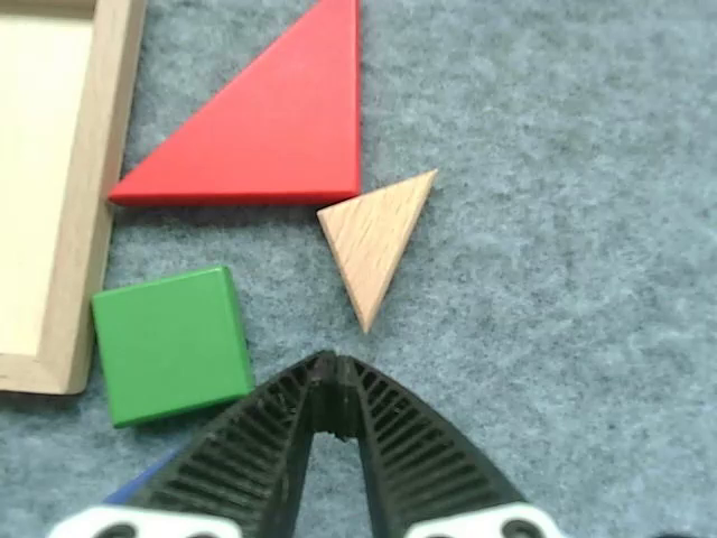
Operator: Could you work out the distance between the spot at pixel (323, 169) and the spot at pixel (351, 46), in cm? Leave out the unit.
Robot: 3.7
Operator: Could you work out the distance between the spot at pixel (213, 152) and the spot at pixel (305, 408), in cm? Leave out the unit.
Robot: 7.4
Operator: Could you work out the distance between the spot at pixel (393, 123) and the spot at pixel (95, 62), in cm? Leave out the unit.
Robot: 8.5
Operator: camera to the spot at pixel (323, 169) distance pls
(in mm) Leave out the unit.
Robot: 134
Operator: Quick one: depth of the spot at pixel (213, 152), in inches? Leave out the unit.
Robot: 5.4
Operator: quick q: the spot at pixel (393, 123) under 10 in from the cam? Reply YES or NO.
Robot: YES
